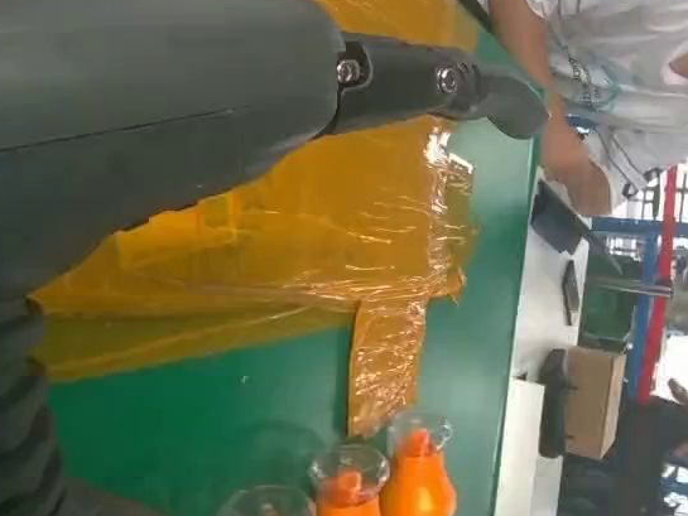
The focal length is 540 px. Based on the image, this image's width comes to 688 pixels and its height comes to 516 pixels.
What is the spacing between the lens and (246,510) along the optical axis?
35.3 cm

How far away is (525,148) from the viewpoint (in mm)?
771

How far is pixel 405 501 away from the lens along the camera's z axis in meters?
0.462

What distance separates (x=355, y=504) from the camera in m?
0.389

